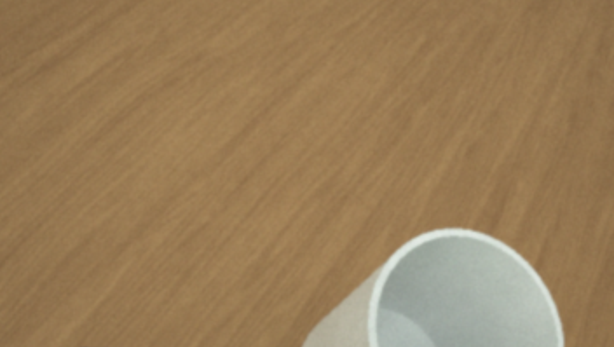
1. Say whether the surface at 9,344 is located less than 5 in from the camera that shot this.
No
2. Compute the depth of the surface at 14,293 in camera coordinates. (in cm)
Maybe 26.4 cm.
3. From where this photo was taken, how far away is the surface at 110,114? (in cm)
The camera is 33.4 cm from the surface at 110,114.
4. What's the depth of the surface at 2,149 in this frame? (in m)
I'd say 0.302 m.
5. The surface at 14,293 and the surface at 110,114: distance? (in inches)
Just about 5.0 in.
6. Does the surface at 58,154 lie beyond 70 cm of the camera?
No
